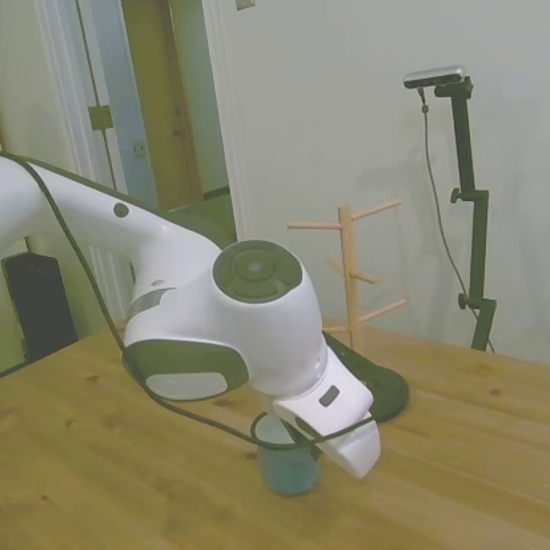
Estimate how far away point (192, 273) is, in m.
0.47
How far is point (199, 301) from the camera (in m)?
0.42
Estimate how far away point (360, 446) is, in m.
0.49
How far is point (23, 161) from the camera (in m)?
0.43
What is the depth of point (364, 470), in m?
0.50
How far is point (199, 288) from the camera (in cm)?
42.3
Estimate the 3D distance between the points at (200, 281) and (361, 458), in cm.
23.4
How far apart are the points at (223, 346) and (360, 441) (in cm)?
17.1
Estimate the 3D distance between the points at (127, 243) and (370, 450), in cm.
30.7
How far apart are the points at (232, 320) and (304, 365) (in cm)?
9.2
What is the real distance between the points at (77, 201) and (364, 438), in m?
0.34
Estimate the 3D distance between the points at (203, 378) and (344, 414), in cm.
13.7
